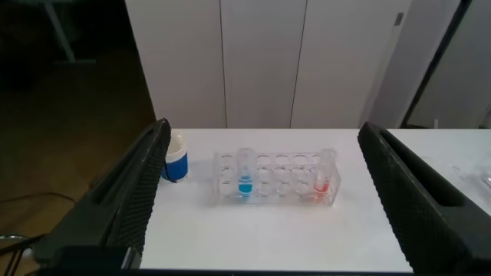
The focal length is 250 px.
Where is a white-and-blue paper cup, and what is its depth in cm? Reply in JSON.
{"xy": [176, 158], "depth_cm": 48.7}
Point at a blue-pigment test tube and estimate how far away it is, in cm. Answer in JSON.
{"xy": [246, 158], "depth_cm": 44.9}
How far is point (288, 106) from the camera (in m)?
1.470
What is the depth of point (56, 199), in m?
1.420
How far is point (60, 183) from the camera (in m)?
1.513
